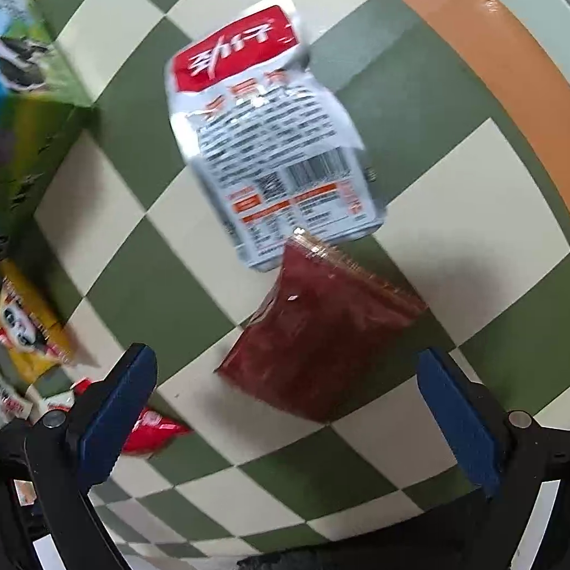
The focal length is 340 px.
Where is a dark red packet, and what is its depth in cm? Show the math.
Position in the image: (322, 325)
Edges: (262, 304), (371, 364)
Size in pixels = √((371 − 262)² + (364 − 304)²) = 124 px
Physical size ≈ 6.1 cm
Distance = focal length × physical size / size in pixels = 340 × 6.1 / 124 = 16.7 cm
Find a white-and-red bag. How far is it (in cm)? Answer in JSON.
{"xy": [272, 133], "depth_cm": 14.3}
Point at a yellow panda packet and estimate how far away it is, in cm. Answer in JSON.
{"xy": [28, 325], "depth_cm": 18.2}
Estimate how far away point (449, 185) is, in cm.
13.7
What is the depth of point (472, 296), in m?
0.144
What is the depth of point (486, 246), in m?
0.138
